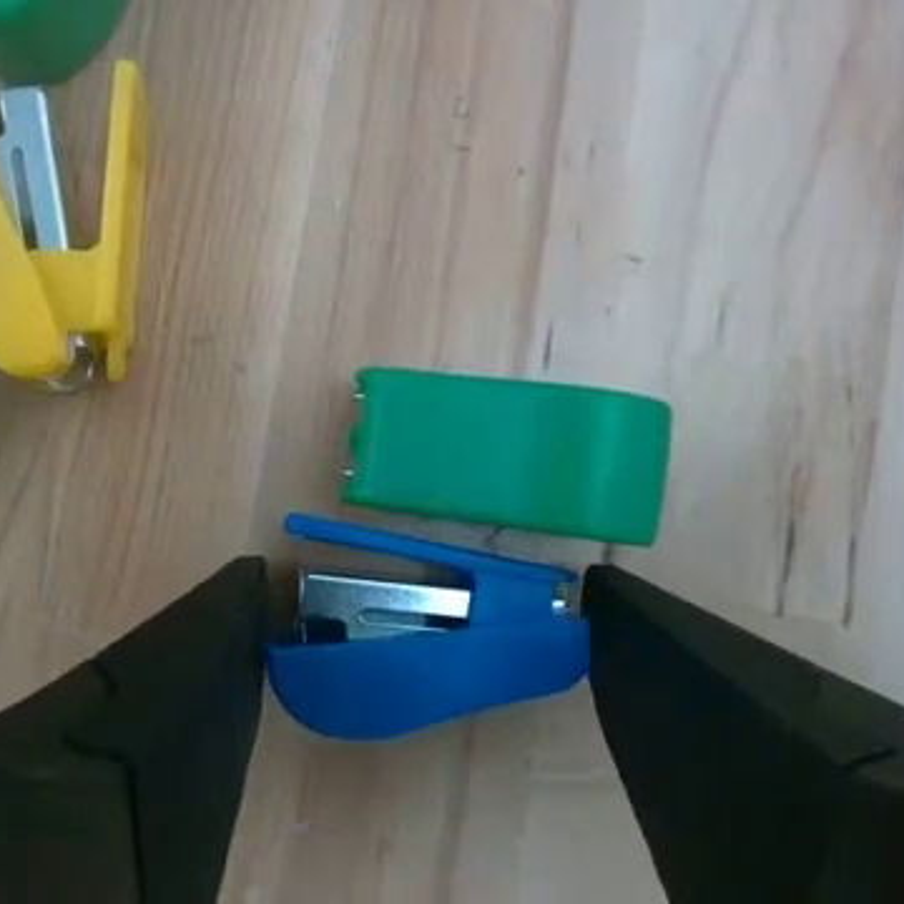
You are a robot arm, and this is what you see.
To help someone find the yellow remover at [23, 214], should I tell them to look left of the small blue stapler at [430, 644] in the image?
yes

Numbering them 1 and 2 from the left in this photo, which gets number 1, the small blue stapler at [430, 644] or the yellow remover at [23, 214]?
the yellow remover

